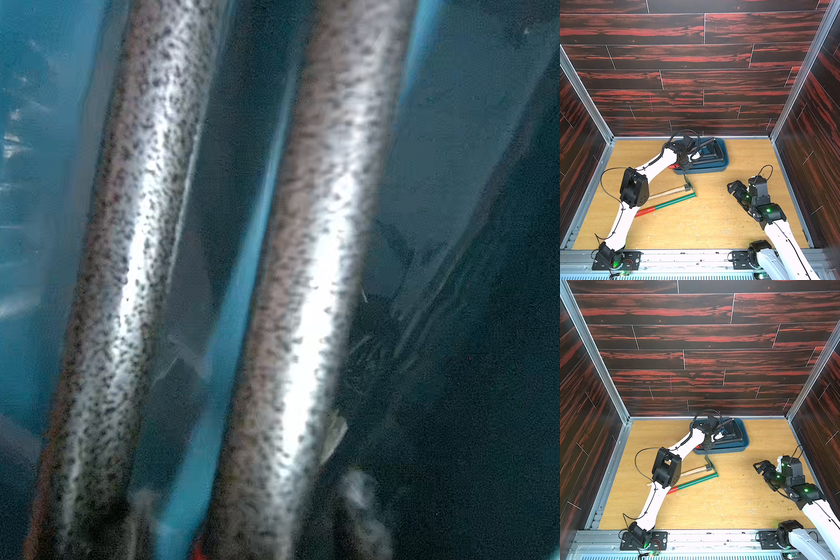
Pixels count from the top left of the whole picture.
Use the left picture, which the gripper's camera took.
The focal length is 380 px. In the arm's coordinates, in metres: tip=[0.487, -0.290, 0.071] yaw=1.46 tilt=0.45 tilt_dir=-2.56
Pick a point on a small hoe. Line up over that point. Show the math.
Small hoe: at (292, 311)
Spot straight below the gripper: (268, 421)
Gap right in the picture ≈ 0.017 m
Gap up in the picture ≈ 0.051 m
Picture right, in the arm's axes = (cos(yaw), sin(yaw)) = (cos(1.46), sin(1.46)) = (0.111, 0.994)
Picture up, in the arm's axes = (-sin(yaw), cos(yaw)) = (-0.994, 0.111)
Move = gap right × picture right + gap up × picture up = 0.017 × (0.111, 0.994) + 0.051 × (-0.994, 0.111) = (-0.049, 0.023) m
Target = tip + move = (0.487, -0.290) + (-0.049, 0.023) = (0.438, -0.267) m
Length of the move = √((-0.049)² + 0.023²) = 0.054 m
Lined up before the move (within 0.02 m)? 0.054 ≥ 0.02, so no
